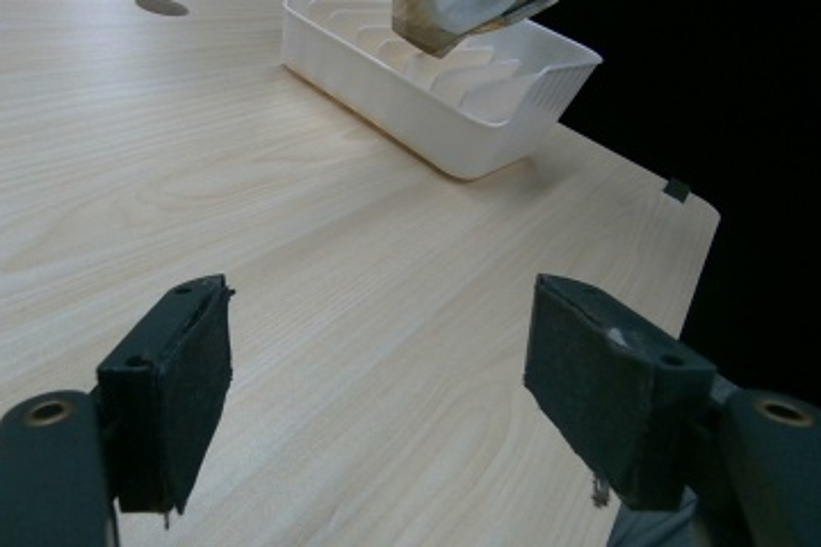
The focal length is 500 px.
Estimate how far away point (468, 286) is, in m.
0.28
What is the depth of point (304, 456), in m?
0.18
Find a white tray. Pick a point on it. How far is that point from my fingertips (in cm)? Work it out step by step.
Where the fingertips would meet: at (384, 306), depth ≈ 11.4 cm
White tray: at (468, 105), depth ≈ 33.3 cm
Ahead = object depth - fingertip depth = 33.3 - 11.4 = 21.9 cm
Right of the fingertips ≈ 7.6 cm
Down from the fingertips ≈ -12.1 cm
Distance = sqrt(ahead^2 + right^2 + down^2) = sqrt(21.9^2 + 7.6^2 + (-12.1)^2) = 26.1 cm
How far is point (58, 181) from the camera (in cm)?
25.4
